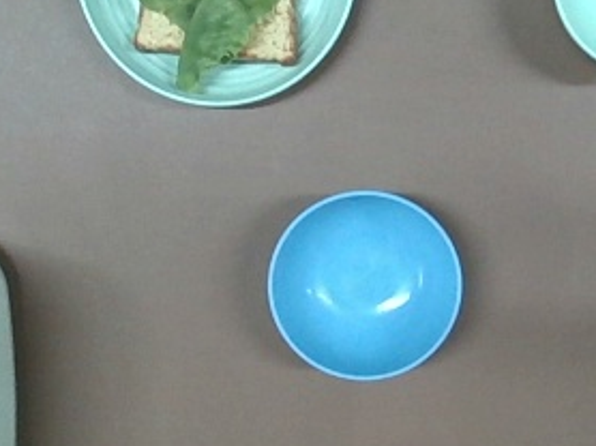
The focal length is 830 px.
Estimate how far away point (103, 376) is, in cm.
65.1
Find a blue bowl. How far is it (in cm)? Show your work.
Pixel: (365, 273)
Edges: (269, 285), (462, 285)
Size in the image = 462 - 269 = 193 px
Physical size: about 13.7 cm
Distance = focal length * physical size / size in the image = 830 * 13.7 / 193 = 58.9 cm
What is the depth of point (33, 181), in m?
0.628
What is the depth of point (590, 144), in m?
0.616
